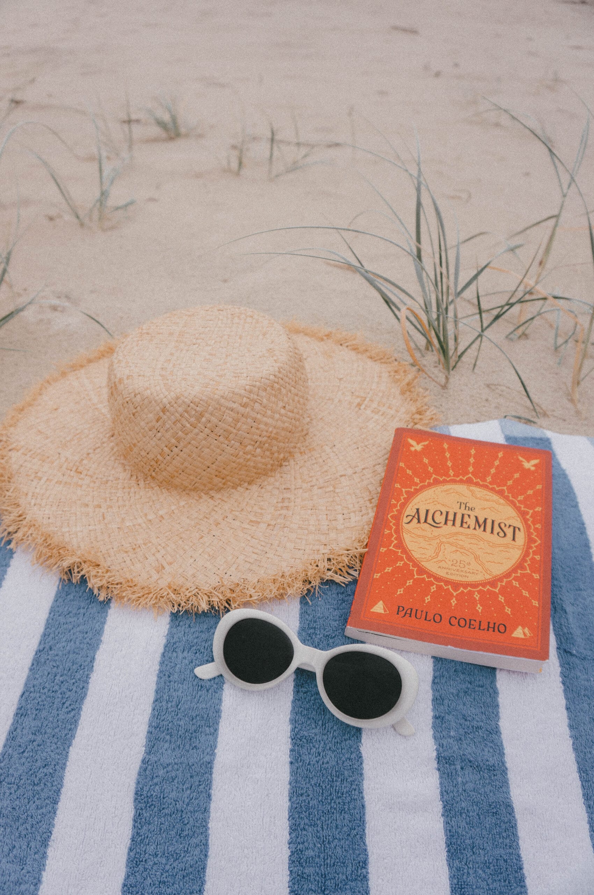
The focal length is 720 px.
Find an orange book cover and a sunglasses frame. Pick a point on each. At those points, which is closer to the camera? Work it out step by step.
Orange book cover: pixel (459, 552), depth ≈ 55.7 cm
Sunglasses frame: pixel (318, 667), depth ≈ 50.2 cm
Compare the depths: 50.2 < 55.7
Closer to the camera: sunglasses frame
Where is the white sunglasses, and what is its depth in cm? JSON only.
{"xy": [335, 670], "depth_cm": 49.8}
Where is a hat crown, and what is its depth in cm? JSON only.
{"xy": [208, 398], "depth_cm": 56.9}
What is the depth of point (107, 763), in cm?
49.0
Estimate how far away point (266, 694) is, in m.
0.520
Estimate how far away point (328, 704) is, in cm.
49.8
